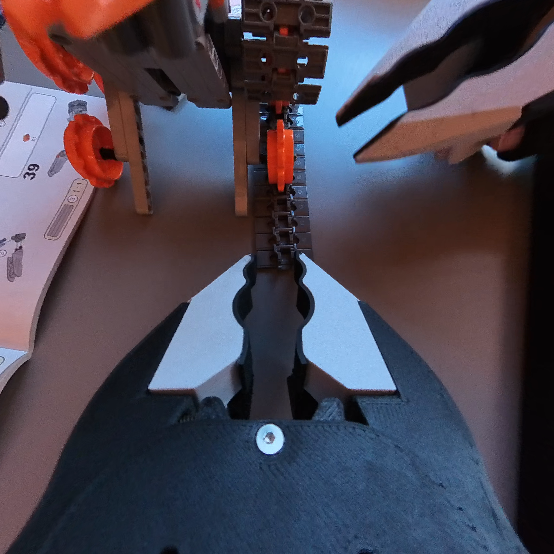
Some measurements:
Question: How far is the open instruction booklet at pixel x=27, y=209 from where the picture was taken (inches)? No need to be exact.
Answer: about 6 in

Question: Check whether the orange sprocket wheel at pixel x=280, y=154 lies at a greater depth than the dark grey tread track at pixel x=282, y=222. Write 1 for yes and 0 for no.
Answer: 0

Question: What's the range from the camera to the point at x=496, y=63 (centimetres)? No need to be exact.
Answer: about 12 cm

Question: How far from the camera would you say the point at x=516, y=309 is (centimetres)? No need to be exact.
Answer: about 16 cm

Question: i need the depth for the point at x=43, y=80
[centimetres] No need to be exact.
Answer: about 18 cm

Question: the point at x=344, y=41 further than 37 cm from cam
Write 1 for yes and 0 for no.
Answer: 0

